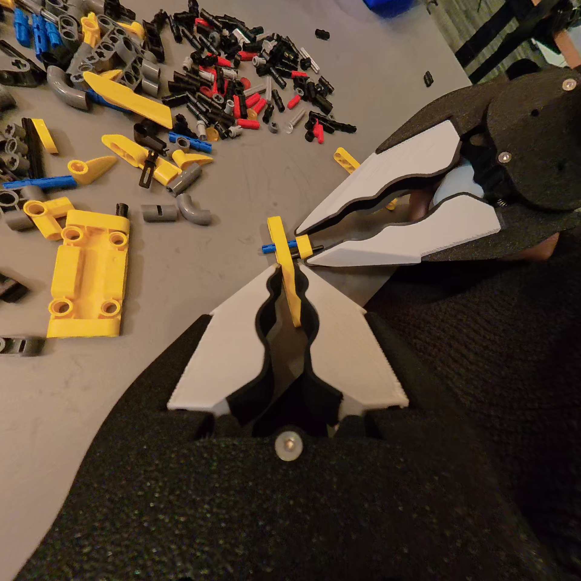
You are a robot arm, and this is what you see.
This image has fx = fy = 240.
Q: how far is the spot at pixel (x=553, y=521) from the spot at pixel (x=0, y=275) in real life
A: I'd say 22.8 centimetres.
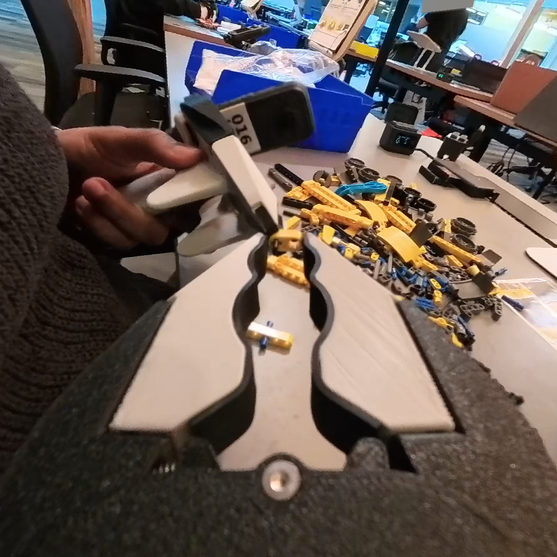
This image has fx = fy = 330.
Q: how far is the spot at pixel (x=232, y=468) from the spot at pixel (x=56, y=8) in real life
A: I'd say 144.8 centimetres.
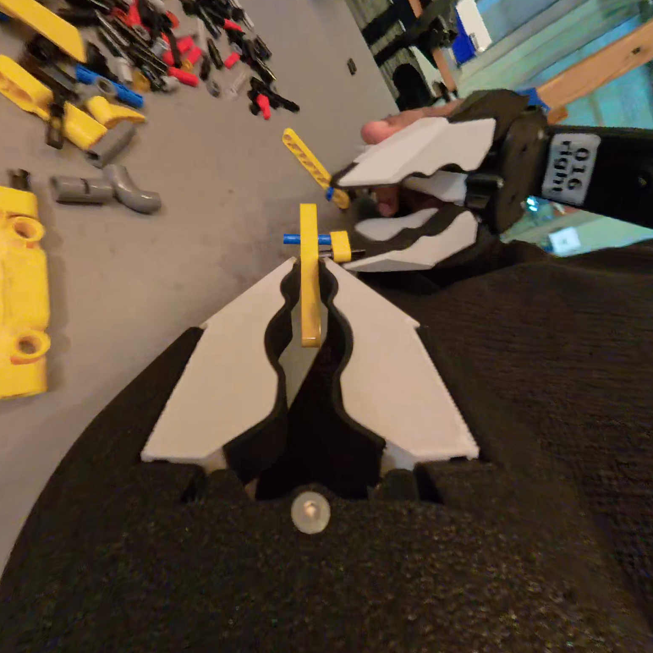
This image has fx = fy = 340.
Q: how far is the spot at pixel (x=386, y=452) from the spot at pixel (x=530, y=465) in real life
A: I'd say 2.6 centimetres.
